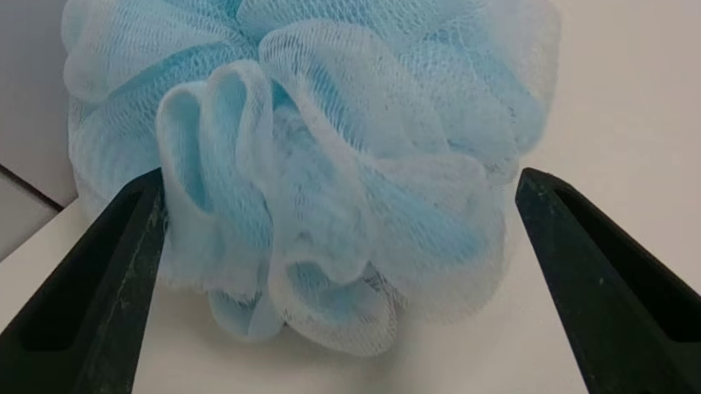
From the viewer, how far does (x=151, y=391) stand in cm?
20.0

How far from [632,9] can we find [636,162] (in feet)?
0.250

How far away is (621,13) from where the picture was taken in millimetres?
244

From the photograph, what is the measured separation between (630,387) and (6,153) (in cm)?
21.9

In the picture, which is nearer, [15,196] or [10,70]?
[10,70]

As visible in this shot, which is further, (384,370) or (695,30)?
(695,30)

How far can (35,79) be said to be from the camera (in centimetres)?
19.4

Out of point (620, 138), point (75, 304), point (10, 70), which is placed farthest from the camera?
point (620, 138)

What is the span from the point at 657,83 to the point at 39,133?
24.7 centimetres

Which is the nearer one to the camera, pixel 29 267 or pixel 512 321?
pixel 512 321

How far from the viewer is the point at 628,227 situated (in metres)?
0.201

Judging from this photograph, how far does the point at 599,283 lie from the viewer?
0.315 ft

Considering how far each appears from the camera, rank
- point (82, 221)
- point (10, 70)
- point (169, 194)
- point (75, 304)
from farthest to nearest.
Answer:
point (82, 221) > point (10, 70) > point (169, 194) > point (75, 304)

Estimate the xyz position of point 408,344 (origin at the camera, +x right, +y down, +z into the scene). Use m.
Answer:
(0.020, 0.052, 0.194)

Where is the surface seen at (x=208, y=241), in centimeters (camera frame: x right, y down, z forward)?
(-3.2, 1.0, 12.1)

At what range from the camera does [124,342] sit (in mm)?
86

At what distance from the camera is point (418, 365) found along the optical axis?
0.190 m

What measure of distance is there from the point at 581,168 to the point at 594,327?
0.130 meters

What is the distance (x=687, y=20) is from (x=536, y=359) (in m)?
0.157

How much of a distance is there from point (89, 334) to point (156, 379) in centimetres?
14.1

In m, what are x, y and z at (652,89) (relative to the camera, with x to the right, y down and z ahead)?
(0.118, -0.042, 0.225)

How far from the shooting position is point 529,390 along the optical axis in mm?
182

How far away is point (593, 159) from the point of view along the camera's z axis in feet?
0.707
